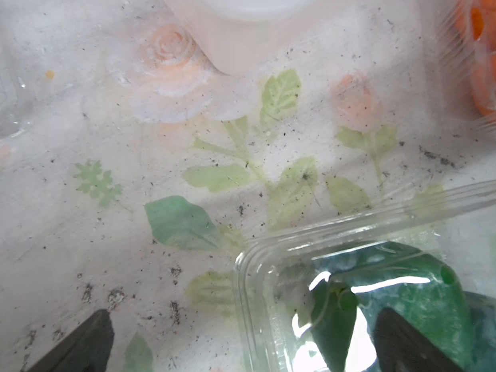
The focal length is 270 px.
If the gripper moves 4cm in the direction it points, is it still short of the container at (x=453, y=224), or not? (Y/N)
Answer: Y
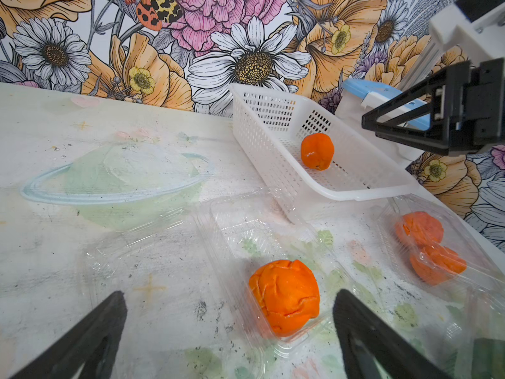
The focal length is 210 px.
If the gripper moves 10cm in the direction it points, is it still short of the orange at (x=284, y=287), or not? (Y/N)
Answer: N
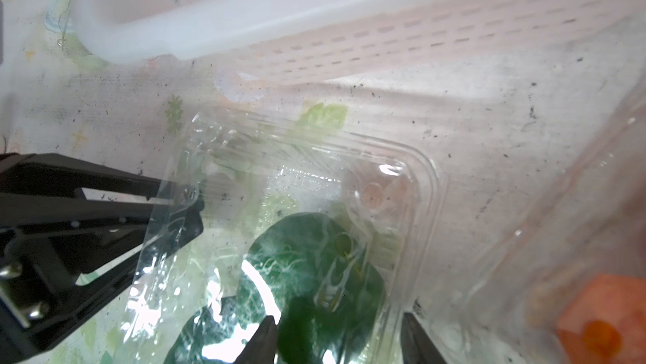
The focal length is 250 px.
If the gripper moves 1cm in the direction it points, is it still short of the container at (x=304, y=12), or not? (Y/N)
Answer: Y
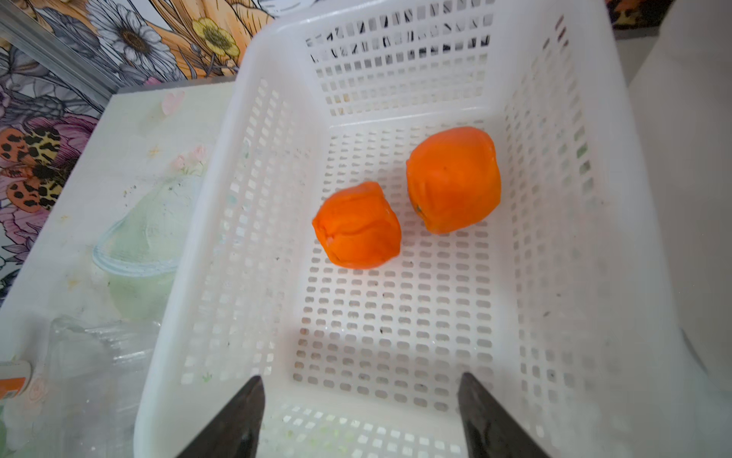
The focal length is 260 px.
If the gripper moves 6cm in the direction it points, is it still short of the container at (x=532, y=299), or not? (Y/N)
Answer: Y
